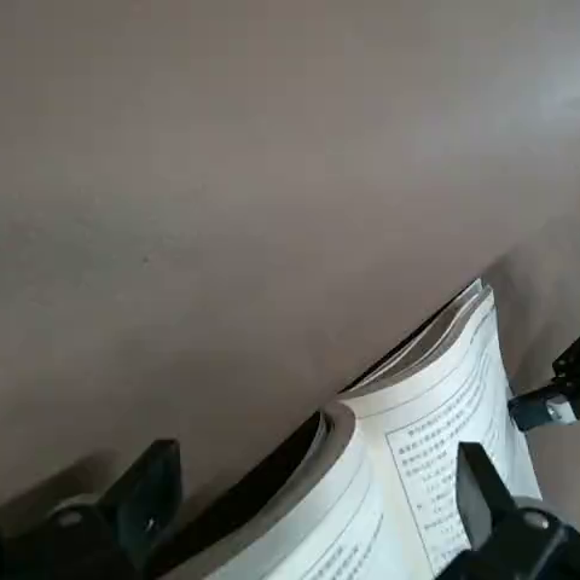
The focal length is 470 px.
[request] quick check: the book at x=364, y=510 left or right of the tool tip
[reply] It's right for the book at x=364, y=510.
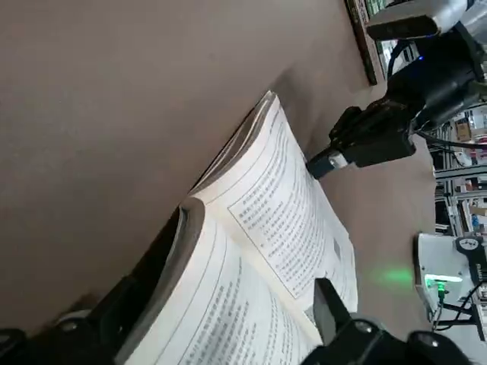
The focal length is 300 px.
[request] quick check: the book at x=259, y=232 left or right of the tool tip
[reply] It's right for the book at x=259, y=232.
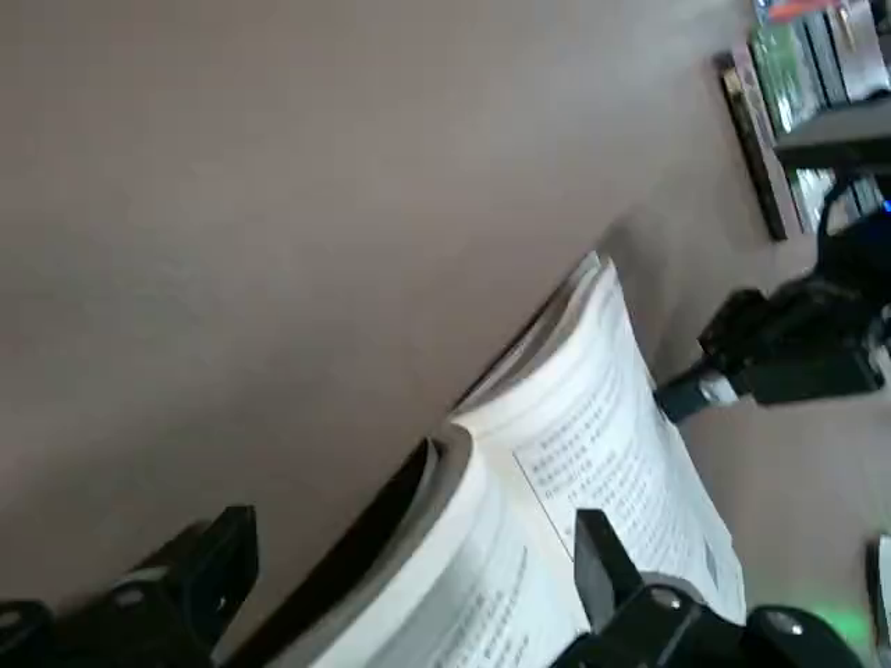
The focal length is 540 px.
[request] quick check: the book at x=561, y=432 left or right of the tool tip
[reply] It's right for the book at x=561, y=432.
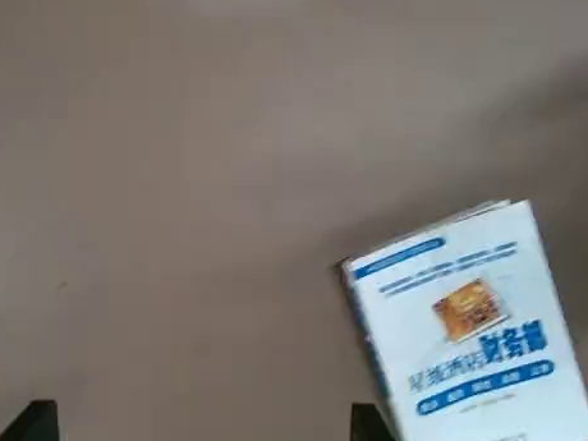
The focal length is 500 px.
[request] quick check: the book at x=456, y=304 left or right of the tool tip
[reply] It's right for the book at x=456, y=304.
